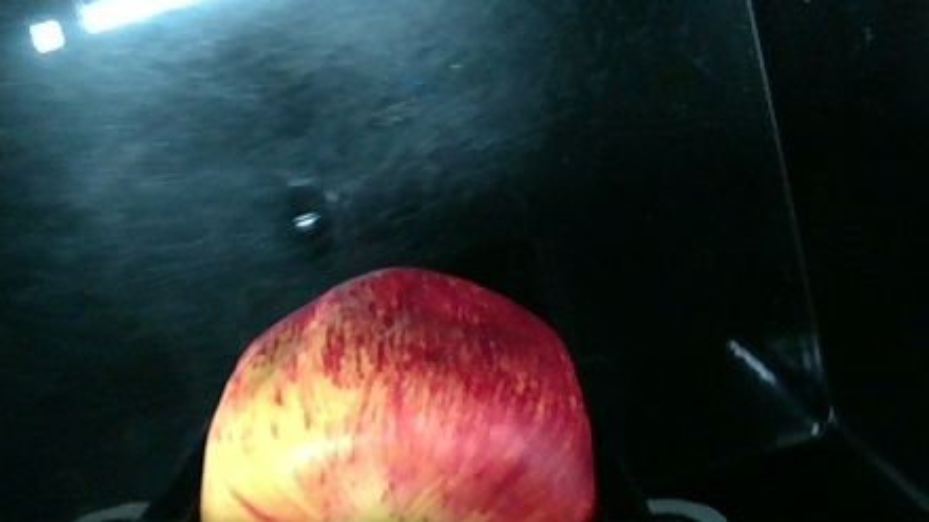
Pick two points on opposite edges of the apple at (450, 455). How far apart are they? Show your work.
True size ~ 6.0 cm
Endpoints: (203, 455), (592, 455)
Size in the image = 592 - 203 = 389 px
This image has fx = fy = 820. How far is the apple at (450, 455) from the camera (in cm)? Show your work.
Distance = focal length * true size / size in the image = 820 * 6.0 / 389 = 12.6 cm
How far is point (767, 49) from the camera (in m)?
0.254
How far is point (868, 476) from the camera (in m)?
0.247
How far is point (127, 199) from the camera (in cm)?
25.0
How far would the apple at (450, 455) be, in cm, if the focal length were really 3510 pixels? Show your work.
Distance = focal length * true size / size in the image = 3510 * 6.0 / 389 = 54.1 cm
